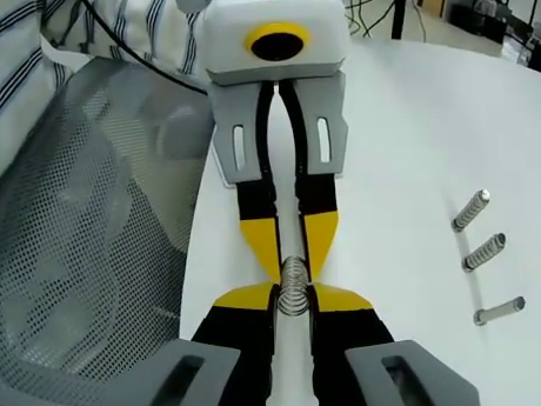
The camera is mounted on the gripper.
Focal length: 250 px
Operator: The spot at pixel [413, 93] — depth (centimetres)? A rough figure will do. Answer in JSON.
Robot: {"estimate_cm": 33}
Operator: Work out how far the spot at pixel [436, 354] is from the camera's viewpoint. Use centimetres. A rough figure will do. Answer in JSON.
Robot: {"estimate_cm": 15}
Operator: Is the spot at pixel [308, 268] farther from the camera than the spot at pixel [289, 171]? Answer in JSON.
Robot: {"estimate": false}
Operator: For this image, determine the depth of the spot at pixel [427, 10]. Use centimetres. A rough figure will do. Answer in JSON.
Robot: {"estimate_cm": 287}
